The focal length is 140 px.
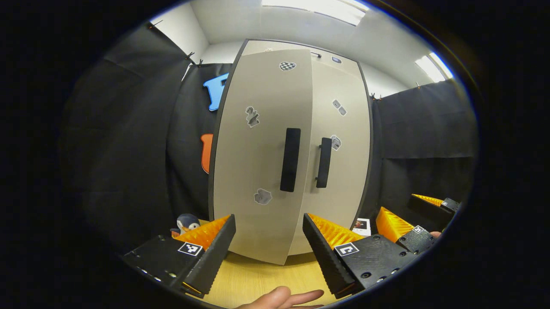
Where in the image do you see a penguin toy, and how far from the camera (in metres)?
(187, 223), 0.434 metres

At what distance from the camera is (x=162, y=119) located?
2.004ft

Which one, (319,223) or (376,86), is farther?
(376,86)

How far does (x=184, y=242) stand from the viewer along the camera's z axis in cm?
6.3

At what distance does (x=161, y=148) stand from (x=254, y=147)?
760 mm

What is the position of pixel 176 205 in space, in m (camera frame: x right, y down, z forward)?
(-0.756, 0.444, 0.787)

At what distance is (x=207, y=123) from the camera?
835 millimetres

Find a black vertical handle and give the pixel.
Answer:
(290, 159)

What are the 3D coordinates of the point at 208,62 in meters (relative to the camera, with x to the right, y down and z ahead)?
(-0.541, -0.857, 0.784)

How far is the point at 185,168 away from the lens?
79.2 cm

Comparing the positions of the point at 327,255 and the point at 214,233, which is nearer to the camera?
the point at 327,255

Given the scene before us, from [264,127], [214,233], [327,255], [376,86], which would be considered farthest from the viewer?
[376,86]

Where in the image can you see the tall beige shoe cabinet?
[262, 107]

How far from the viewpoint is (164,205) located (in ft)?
2.18

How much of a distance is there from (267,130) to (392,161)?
1144mm

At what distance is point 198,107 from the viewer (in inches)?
31.47

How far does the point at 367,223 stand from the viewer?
550 mm

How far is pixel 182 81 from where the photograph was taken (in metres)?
0.70

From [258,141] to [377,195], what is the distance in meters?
1.17

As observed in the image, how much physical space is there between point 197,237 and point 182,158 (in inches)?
35.28
